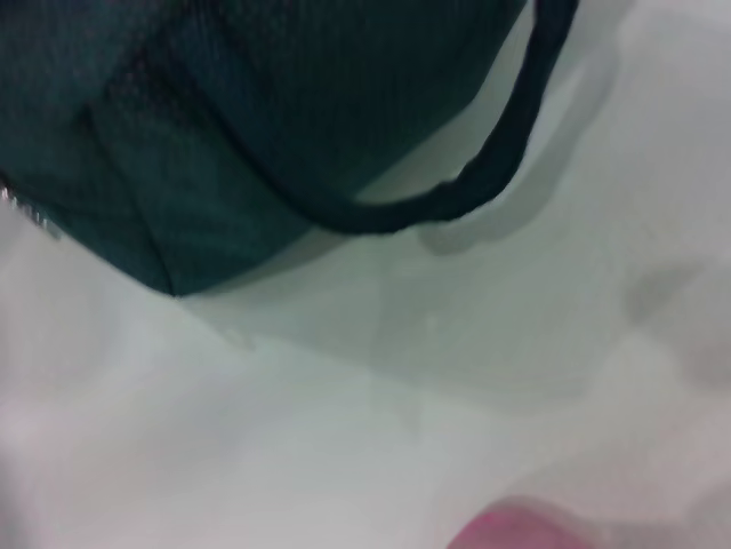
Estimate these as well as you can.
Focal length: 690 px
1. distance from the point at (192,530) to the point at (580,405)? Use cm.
Estimated: 17.3 centimeters.
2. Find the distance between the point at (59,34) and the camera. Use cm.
Approximately 19.0 centimeters.
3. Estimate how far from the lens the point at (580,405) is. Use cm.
Somewhere near 29.2 centimeters.
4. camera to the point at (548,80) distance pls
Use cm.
Roughly 33.7 centimeters from the viewpoint.
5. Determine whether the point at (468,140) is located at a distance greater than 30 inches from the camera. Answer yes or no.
no
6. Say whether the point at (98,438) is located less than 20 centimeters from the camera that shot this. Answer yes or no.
no
